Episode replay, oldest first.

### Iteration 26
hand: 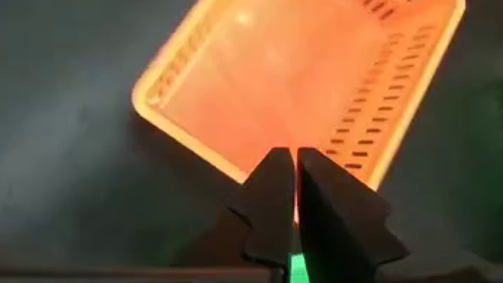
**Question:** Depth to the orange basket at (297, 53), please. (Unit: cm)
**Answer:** Around 26.7 cm.

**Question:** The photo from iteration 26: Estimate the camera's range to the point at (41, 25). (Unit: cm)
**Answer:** Around 22.6 cm.

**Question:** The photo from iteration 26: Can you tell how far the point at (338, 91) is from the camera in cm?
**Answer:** Around 27.4 cm.


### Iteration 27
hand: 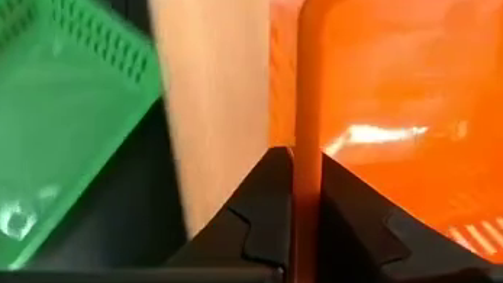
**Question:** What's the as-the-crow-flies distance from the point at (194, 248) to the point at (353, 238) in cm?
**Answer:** Around 2.3 cm.

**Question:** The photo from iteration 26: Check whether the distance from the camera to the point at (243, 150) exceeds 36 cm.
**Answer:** Nope.

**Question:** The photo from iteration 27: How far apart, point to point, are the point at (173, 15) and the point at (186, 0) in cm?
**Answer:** Around 0.9 cm.


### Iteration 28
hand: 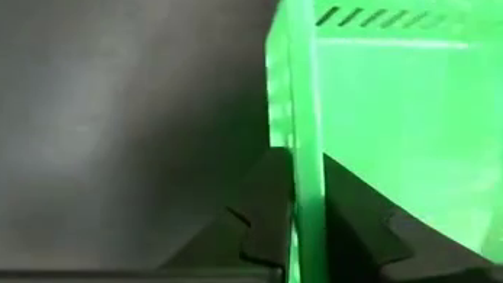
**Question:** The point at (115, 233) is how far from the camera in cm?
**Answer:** Around 17.4 cm.

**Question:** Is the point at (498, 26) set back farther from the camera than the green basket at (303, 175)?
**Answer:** Yep.

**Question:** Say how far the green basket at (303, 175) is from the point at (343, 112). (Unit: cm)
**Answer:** Around 9.0 cm.


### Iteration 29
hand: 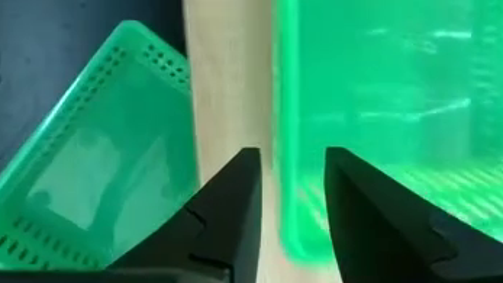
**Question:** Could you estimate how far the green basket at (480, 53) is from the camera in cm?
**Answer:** Around 23.2 cm.

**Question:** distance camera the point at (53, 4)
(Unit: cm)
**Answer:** Around 30.0 cm.

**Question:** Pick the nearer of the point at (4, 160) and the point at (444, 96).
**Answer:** The point at (444, 96).


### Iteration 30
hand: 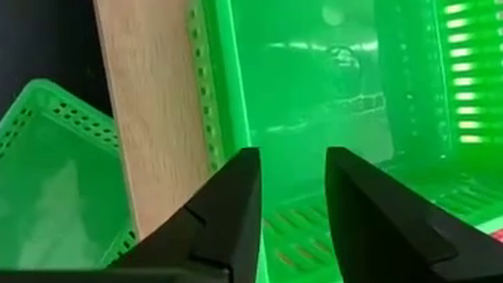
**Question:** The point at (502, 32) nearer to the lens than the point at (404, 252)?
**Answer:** Nope.

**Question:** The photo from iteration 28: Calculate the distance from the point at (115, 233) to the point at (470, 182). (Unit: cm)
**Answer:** Around 13.6 cm.

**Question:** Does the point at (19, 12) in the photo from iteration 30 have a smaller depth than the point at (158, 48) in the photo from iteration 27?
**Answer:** Nope.

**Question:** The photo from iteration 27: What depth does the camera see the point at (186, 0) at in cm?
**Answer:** Around 19.8 cm.

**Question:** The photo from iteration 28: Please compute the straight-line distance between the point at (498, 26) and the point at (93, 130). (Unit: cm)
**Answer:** Around 15.1 cm.

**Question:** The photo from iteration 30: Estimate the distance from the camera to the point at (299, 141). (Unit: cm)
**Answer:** Around 20.7 cm.

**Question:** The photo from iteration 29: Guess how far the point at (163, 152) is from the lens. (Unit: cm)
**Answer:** Around 32.9 cm.

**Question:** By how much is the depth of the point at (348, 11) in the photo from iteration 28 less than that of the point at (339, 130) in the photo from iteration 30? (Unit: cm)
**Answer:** 7.1 cm.

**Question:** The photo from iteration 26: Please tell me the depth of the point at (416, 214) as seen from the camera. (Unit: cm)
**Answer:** Around 28.8 cm.

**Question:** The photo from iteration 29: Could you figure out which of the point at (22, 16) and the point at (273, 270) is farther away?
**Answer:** The point at (22, 16).

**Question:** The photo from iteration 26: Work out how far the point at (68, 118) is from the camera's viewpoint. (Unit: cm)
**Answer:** Around 22.9 cm.

